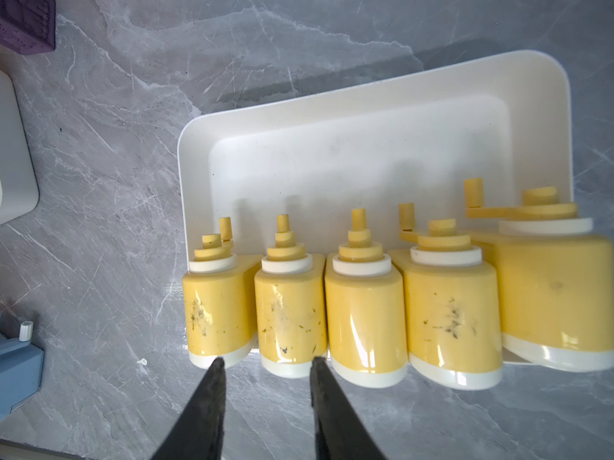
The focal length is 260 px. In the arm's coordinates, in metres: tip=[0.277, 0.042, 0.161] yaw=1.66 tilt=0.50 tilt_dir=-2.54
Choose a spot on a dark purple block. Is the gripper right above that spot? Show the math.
Dark purple block: at (17, 23)
Spot straight below the gripper: (297, 310)
Offset right in the picture ≈ -0.313 m
Offset up in the picture ≈ 0.244 m
Picture right, in the arm's axes = (cos(yaw), sin(yaw)) = (cos(1.66), sin(1.66)) = (-0.089, 0.996)
Picture up, in the arm's axes = (-sin(yaw), cos(yaw)) = (-0.996, -0.089)
Move = offset right × picture right + offset up × picture up = -0.313 × (-0.089, 0.996) + 0.244 × (-0.996, -0.089) = (-0.215, -0.333) m
Goal = tip + move = (0.277, 0.042) + (-0.215, -0.333) = (0.062, -0.291) m
Length of the move = √((-0.215)² + (-0.333)²) = 0.396 m
Lined up (within 0.02 m)? 0.396 ≥ 0.02, so no
